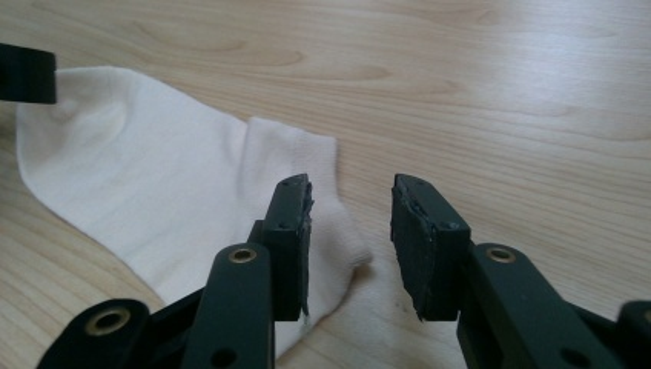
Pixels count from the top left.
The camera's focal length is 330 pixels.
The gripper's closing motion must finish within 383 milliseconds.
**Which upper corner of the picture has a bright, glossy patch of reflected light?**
The upper right

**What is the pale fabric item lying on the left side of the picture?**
It is a sock.

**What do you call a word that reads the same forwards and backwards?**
A palindrome

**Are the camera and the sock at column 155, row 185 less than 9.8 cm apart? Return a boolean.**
False

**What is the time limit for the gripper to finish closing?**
383 milliseconds

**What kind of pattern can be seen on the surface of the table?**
It has a light wood-grain pattern.

